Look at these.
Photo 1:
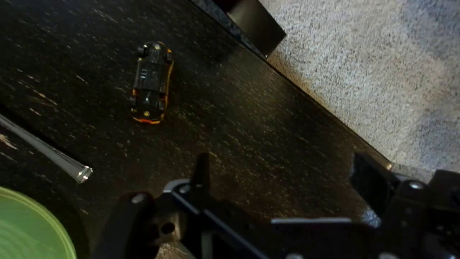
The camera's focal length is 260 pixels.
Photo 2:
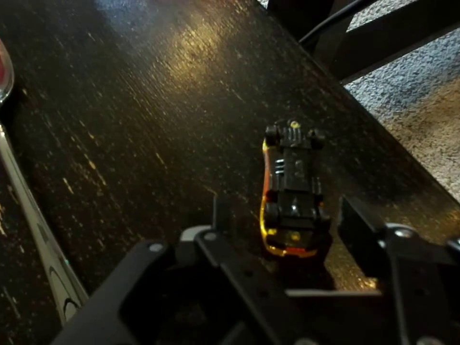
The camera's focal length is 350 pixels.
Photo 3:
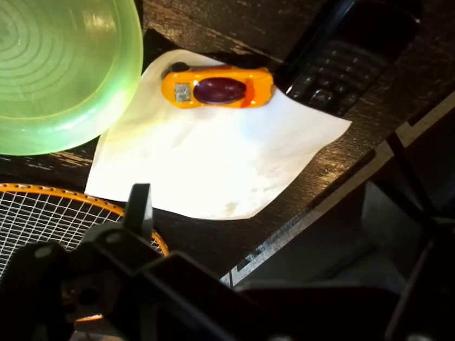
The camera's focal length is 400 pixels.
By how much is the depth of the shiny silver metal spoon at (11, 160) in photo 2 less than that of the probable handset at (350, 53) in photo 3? 6.5 centimeters.
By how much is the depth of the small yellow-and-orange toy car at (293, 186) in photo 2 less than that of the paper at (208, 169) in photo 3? 15.9 centimeters.
